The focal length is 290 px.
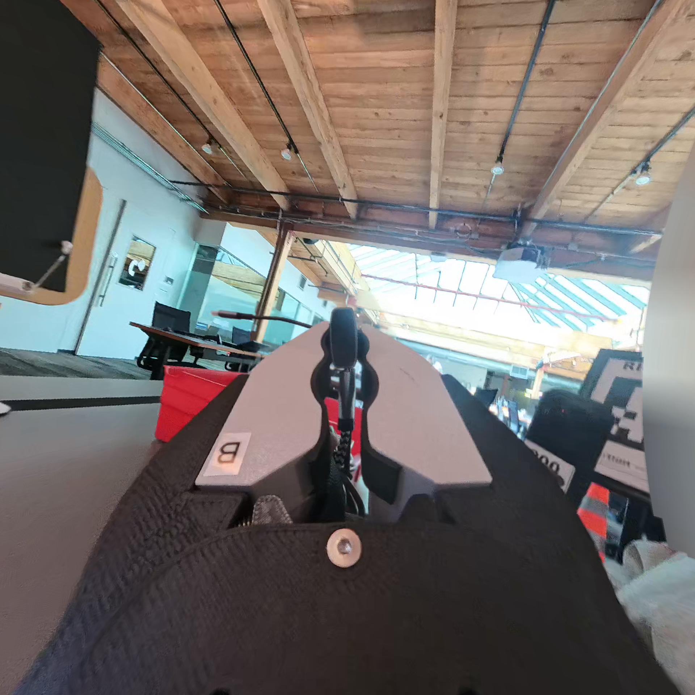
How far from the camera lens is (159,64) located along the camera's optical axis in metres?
3.123

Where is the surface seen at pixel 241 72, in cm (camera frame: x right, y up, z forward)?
(-107.5, 279.2, 296.1)

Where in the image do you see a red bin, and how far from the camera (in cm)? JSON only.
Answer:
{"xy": [188, 398], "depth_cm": 39.5}

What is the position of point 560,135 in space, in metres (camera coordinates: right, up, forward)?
(1.968, 1.955, 2.689)

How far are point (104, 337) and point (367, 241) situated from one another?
4373 millimetres

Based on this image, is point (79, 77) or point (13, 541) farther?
point (79, 77)

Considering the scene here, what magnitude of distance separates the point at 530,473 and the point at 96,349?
5.841 metres

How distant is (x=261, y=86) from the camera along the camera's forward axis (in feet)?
9.771

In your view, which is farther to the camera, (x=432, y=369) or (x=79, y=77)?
(x=79, y=77)

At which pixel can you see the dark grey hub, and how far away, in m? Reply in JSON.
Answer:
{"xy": [343, 348], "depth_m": 0.118}

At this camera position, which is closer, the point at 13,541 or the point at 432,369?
the point at 432,369

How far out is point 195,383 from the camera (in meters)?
0.392

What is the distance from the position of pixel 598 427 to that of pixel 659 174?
13.659ft

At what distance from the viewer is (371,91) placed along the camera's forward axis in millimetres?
2774

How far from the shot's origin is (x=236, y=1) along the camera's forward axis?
2.346 metres

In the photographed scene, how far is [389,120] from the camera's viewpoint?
3.045 metres

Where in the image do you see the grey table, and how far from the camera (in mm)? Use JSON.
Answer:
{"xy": [75, 470], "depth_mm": 286}

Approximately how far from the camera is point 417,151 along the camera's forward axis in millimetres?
3343

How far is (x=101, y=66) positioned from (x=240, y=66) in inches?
67.30

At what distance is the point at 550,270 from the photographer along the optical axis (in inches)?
153.62
